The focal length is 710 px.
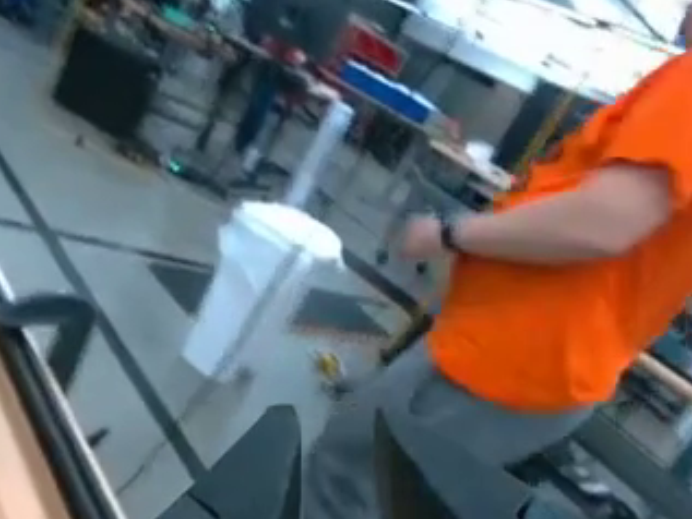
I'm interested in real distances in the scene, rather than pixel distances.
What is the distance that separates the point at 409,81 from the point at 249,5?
114.8cm

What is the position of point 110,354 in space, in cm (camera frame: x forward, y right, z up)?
(225.7, -78.0, -31.3)

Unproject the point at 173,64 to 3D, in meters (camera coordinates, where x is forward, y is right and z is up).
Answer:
(4.966, -1.219, 1.361)

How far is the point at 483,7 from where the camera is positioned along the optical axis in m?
4.77

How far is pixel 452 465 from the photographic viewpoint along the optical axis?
8.4cm

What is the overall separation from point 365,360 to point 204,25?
2785 mm

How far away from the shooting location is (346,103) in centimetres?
465.9

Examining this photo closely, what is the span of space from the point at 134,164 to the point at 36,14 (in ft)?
5.97

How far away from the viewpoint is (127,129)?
14.841 ft

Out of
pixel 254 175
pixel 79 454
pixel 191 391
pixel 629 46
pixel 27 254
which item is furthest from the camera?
pixel 254 175

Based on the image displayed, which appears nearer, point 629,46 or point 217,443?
point 217,443

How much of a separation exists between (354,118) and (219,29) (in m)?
1.07

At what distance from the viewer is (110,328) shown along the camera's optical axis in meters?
2.41

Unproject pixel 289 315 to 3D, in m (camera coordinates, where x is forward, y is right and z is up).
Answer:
(2.518, -0.209, -0.201)

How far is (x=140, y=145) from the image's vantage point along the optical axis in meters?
4.55

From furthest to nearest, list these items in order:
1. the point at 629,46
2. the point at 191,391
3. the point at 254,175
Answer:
1. the point at 254,175
2. the point at 629,46
3. the point at 191,391

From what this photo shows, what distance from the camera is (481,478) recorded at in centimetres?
8.0

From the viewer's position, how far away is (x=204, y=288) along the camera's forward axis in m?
3.16

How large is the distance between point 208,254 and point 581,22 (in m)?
2.77

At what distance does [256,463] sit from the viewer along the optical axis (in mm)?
81

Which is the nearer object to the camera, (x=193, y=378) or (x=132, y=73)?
(x=193, y=378)

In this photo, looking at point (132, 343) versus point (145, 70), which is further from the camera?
point (145, 70)

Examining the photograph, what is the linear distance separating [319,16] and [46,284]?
2.72 m
